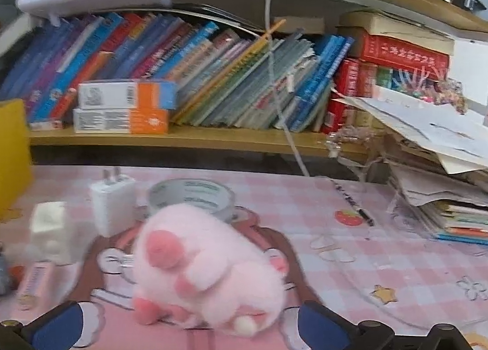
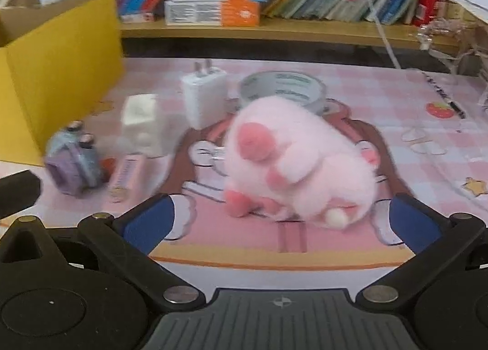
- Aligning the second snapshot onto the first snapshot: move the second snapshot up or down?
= down
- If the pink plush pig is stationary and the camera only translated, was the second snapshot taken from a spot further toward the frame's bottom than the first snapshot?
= yes
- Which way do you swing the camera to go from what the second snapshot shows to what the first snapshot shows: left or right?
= right
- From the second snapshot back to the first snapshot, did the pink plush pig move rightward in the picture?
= no
